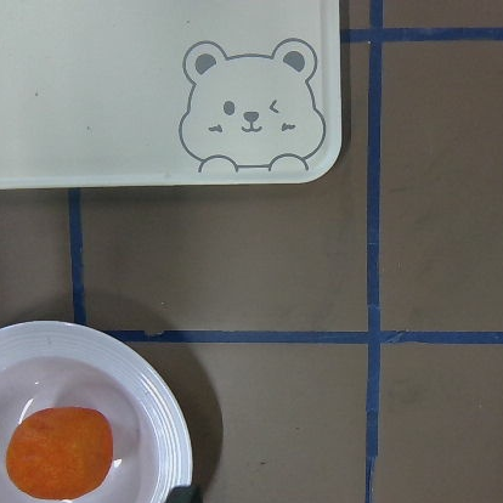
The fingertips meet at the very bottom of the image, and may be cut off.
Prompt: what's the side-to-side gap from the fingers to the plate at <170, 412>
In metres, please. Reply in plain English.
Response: To line the gripper up with the plate at <170, 412>, it needs to move 0.139 m left.

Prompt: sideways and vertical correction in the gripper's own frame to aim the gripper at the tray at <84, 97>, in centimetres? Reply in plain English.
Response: To line the gripper up with the tray at <84, 97> in its own frame, it should move 20.8 cm left and 17.9 cm up.

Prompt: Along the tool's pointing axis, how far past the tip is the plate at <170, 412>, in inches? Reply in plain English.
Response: Along the tool axis, the plate at <170, 412> sits beyond the tool tip by 11.1 in.

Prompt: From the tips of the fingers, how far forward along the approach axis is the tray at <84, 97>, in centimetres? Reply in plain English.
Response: Depth-wise, along the approach, the tray at <84, 97> lies in front of the fingers by 31.0 cm.

